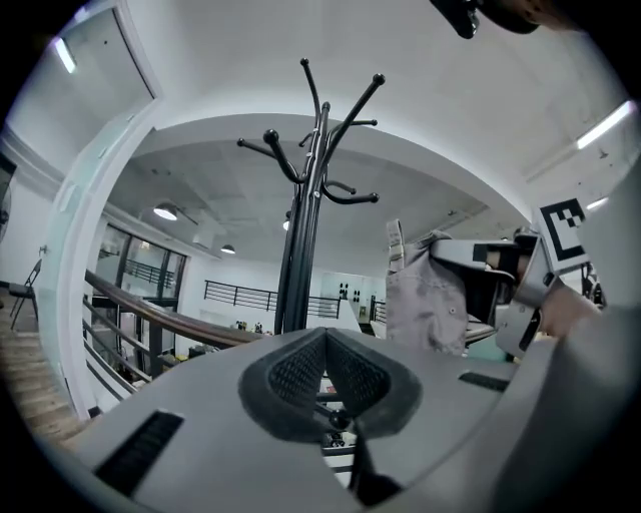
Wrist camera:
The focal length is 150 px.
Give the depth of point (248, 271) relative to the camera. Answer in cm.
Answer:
564.3 cm.
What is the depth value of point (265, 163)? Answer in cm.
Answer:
231.9 cm.
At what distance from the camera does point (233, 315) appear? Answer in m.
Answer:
5.348 m.
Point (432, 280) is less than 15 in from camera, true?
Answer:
Yes.
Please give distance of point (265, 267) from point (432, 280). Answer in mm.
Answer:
6151 mm.
